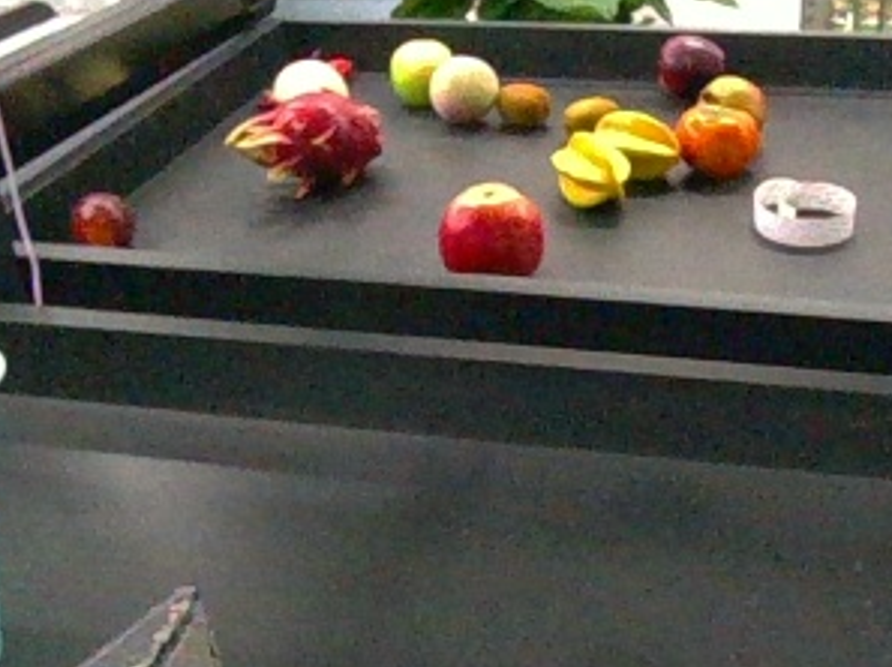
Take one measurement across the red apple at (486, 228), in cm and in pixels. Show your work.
Real size ≈ 8.9 cm
Edge pixels: (439, 228), (542, 228)
Size in the image = 542 − 439 = 103 px
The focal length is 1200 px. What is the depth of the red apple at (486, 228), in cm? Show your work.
Distance = focal length × real size / size in the image = 1200 × 8.9 / 103 = 103.7 cm
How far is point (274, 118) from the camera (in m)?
1.202
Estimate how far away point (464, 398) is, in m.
0.848
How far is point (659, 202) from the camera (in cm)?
119.6
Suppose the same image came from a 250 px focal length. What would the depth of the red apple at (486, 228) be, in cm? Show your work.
Distance = focal length × real size / size in the image = 250 × 8.9 / 103 = 21.6 cm
